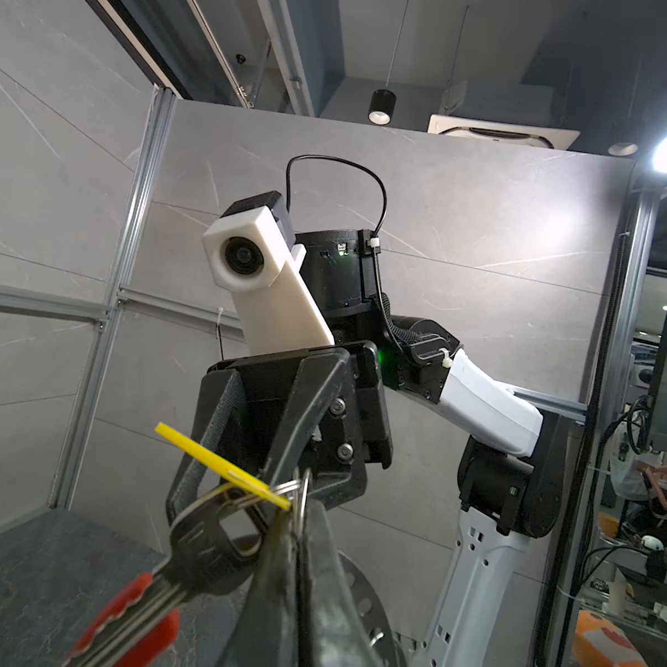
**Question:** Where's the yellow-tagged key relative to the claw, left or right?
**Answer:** left

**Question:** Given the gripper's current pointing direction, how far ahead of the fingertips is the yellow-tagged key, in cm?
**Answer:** 2.0

